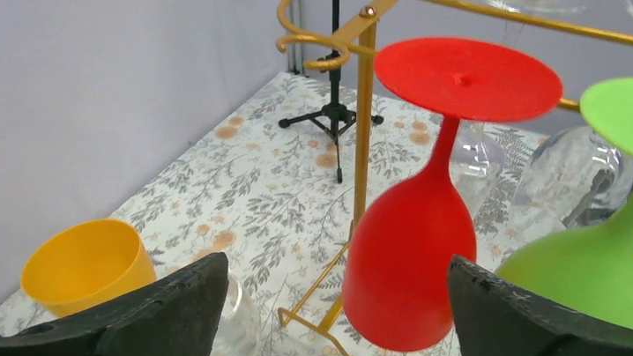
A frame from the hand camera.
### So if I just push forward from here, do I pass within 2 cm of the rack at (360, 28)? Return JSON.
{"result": false}

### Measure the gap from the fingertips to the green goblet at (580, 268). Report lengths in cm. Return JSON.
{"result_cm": 11}

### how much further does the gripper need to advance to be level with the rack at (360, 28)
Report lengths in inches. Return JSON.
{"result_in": 5}

